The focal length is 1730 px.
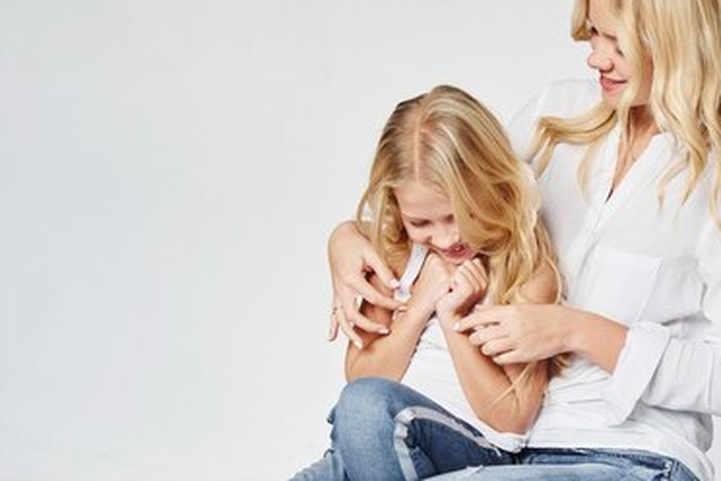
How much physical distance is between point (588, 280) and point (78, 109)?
2.45m

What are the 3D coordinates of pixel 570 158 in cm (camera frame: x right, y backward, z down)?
(34, -280, -13)

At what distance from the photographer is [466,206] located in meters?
2.59

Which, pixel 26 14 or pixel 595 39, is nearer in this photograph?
pixel 595 39

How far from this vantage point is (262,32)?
4753mm

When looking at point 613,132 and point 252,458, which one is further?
point 252,458

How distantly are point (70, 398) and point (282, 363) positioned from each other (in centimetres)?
60

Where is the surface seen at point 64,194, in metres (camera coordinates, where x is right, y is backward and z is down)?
(-0.82, -4.77, -0.13)

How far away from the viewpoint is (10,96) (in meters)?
4.80

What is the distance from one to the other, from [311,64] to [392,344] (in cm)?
216

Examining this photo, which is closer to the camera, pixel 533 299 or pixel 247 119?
pixel 533 299

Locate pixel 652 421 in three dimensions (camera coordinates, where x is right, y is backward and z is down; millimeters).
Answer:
(440, -2613, 274)

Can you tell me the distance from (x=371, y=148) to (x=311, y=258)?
34 cm

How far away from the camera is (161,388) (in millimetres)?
4732

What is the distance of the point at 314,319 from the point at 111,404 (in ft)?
2.01

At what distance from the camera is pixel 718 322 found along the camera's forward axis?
8.50 feet

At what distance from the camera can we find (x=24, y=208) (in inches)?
188

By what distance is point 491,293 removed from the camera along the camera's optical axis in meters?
2.61

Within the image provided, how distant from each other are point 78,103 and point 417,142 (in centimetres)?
236

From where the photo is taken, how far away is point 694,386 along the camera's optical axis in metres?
2.54

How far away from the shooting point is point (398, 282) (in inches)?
107
